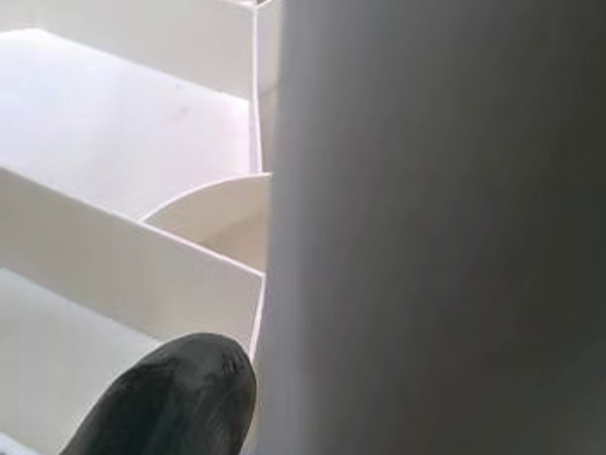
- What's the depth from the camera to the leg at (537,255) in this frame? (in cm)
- 5.1 cm, roughly.
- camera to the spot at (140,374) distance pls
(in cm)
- Depth: 7.3 cm.
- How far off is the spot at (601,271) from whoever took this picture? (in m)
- Estimated at 0.050 m.
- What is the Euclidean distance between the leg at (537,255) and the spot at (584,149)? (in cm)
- roughly 0.8 cm
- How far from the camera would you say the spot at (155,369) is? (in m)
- The camera is 0.073 m from the spot at (155,369).
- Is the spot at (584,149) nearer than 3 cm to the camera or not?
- No.
